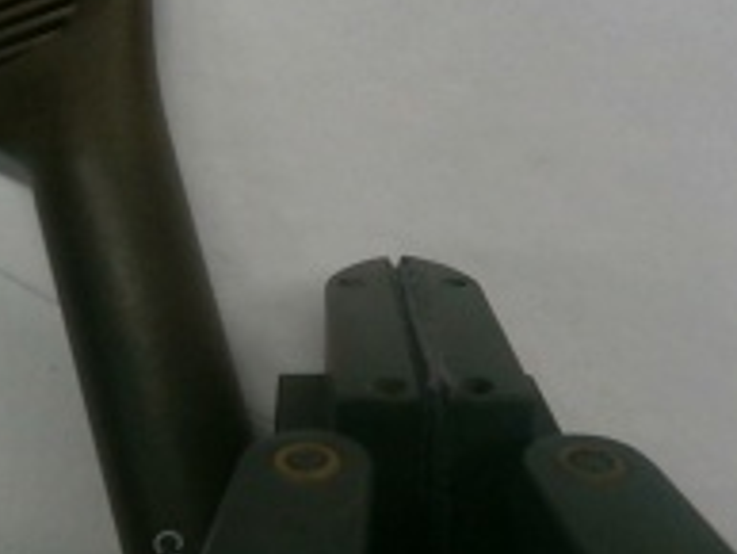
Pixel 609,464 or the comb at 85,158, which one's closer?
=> Pixel 609,464 is nearer.
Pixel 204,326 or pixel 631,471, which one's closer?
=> Pixel 631,471 is nearer.
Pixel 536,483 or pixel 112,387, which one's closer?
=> Pixel 536,483 is nearer.
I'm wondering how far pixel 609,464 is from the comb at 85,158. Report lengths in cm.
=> My estimate is 7.0 centimetres.
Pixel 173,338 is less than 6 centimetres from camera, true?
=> No.
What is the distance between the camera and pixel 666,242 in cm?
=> Approximately 11.4 centimetres.
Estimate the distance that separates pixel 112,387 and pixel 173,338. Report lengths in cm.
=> Close to 0.9 centimetres.
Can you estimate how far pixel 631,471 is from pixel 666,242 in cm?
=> Estimated: 5.2 centimetres.
